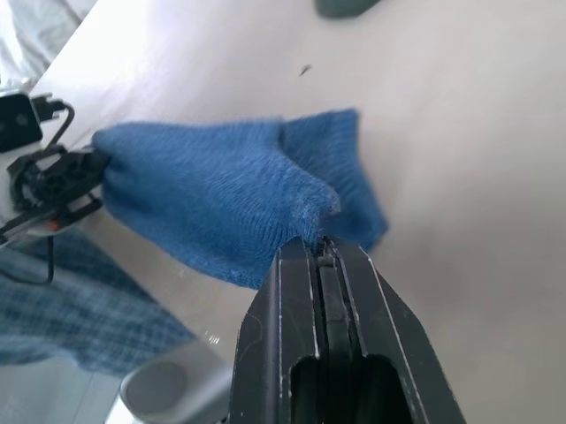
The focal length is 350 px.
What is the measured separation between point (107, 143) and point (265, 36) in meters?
0.139

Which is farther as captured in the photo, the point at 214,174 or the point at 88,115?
the point at 88,115

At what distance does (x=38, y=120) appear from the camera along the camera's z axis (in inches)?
10.09

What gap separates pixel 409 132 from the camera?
0.164m

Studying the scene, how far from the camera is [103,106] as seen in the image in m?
0.367

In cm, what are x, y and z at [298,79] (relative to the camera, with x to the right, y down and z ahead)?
(1.3, -8.4, 22.1)

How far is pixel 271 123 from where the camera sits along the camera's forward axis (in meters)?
0.168

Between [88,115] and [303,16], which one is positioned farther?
[88,115]

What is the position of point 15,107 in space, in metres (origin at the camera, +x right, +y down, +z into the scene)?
(-0.185, -0.074, 0.243)

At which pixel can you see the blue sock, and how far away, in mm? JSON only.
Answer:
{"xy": [229, 194], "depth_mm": 125}

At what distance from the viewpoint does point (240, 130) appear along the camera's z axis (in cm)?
16.6

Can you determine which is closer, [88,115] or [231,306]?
[231,306]

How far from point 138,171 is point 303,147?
9.1cm

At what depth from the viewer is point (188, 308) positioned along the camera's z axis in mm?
190

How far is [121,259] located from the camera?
238 mm

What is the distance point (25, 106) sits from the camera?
24.8 cm

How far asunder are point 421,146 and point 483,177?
31mm

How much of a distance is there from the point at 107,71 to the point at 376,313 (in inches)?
17.44
